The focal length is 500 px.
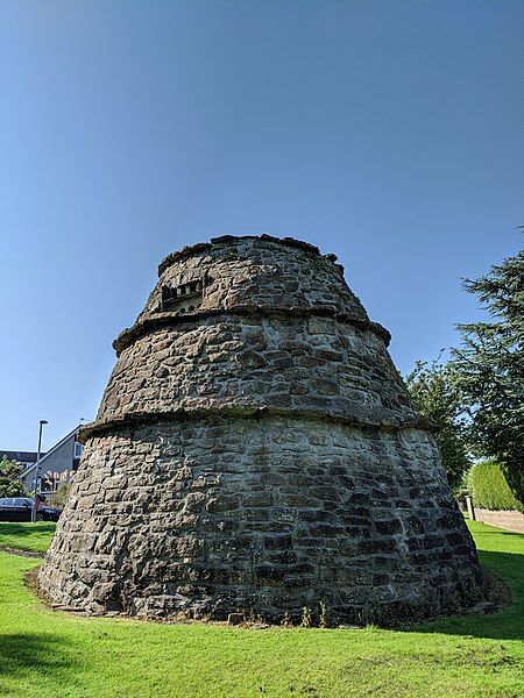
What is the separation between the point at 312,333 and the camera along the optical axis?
26.3 feet

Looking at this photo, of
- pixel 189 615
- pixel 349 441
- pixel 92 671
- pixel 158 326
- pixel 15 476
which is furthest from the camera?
pixel 15 476

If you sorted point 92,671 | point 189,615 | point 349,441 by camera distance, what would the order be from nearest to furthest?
point 92,671 < point 189,615 < point 349,441

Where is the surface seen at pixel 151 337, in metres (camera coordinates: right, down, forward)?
(-1.90, -0.19, 8.58)

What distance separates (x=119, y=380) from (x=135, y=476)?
7.14 feet

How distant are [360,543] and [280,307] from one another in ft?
12.1

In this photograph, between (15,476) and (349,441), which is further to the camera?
(15,476)

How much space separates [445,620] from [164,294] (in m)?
6.78

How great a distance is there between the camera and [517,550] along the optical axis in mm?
14086

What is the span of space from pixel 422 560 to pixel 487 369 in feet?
47.5

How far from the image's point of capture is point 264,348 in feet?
25.3

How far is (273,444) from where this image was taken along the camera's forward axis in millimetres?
6863

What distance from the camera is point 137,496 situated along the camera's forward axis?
6.96 m

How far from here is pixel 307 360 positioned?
25.3 feet

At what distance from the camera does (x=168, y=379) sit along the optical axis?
7.75 m

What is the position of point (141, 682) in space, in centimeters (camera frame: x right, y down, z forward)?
(-104, 288, 429)

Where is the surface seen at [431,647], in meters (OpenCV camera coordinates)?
(1.76, 3.11, 5.16)

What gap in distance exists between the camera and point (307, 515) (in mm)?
6453

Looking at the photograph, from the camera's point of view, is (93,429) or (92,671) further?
(93,429)

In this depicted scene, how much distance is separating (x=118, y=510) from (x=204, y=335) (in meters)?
2.89

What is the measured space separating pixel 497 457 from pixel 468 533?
1303 cm

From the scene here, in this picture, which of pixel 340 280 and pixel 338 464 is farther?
pixel 340 280

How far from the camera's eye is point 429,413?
1020 inches
